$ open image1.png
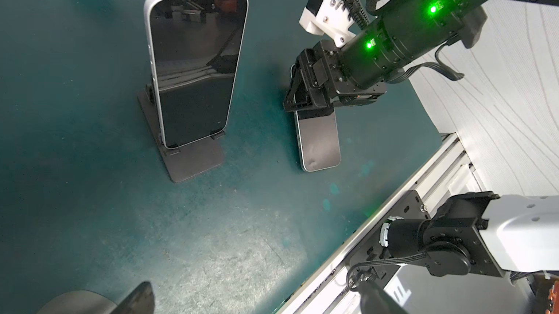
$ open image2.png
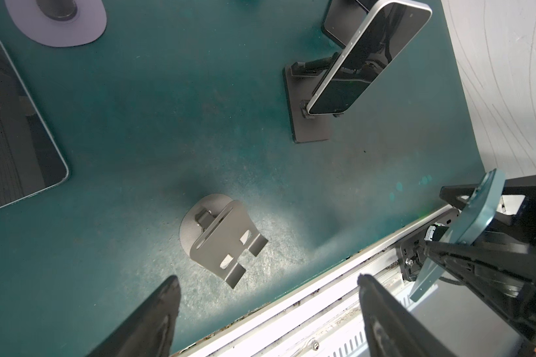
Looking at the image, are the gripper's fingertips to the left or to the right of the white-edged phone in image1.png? right
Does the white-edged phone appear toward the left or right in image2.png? right
